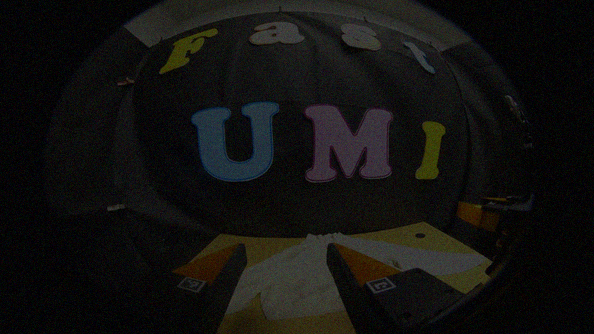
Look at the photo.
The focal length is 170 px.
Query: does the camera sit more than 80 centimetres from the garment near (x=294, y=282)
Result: no
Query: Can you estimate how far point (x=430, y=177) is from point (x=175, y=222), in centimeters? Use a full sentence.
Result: From point (x=175, y=222) to point (x=430, y=177) it is 121.3 centimetres.
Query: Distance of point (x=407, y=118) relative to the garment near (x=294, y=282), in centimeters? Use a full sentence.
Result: The distance of the garment near (x=294, y=282) from point (x=407, y=118) is about 75.8 centimetres.
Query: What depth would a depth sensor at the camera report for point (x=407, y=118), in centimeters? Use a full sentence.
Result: In camera coordinates, point (x=407, y=118) has a depth of 51.9 centimetres.
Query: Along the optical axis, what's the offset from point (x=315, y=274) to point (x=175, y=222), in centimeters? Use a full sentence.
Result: Point (x=175, y=222) sits deeper in the scene than point (x=315, y=274), by 18.1 centimetres.
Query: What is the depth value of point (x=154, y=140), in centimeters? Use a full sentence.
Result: The distance between the lens and point (x=154, y=140) is 51.5 centimetres.
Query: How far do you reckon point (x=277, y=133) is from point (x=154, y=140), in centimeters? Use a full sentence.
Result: The 3D distance between point (x=277, y=133) and point (x=154, y=140) comes to 55.5 centimetres.
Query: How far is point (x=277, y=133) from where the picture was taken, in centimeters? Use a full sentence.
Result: In this image, the depth of point (x=277, y=133) is roughly 53.0 centimetres.
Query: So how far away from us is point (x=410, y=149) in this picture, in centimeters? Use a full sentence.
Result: From the look of it, point (x=410, y=149) is 54.5 centimetres from the camera.
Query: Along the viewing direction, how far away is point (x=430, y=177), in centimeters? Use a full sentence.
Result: Relative to the camera, point (x=430, y=177) sits at a depth of 57.3 centimetres.
